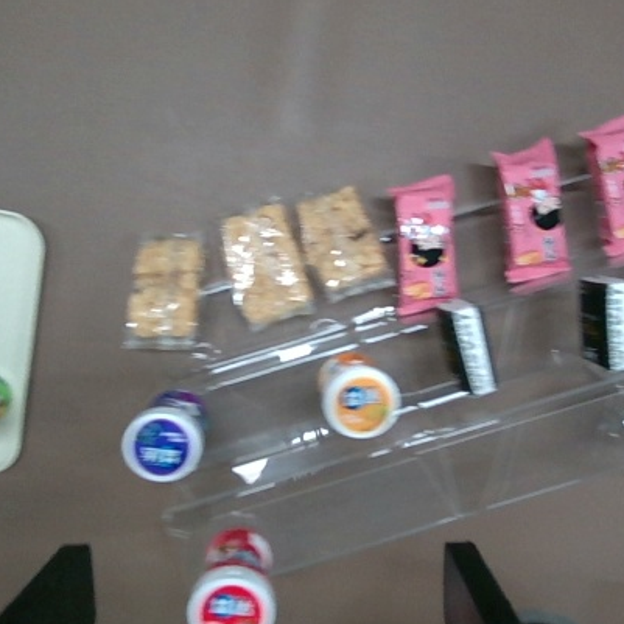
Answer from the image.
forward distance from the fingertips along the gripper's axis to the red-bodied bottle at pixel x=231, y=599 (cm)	23.0
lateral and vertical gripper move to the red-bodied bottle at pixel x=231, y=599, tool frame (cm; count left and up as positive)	[+4.6, -15.1]
